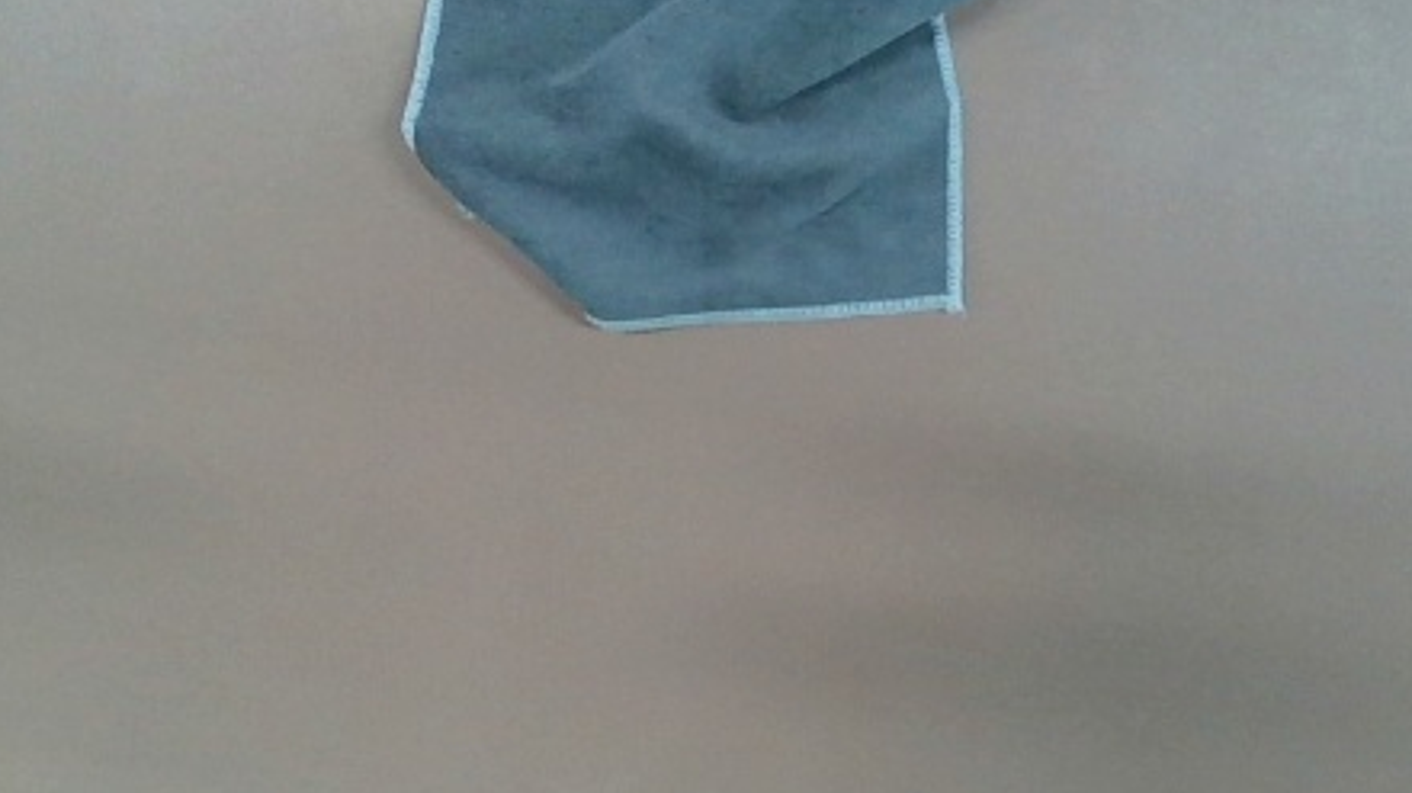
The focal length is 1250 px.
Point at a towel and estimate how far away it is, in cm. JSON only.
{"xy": [685, 88], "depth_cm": 52.5}
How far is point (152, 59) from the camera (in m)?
0.533
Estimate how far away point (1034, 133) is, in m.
0.529
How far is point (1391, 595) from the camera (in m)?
0.567
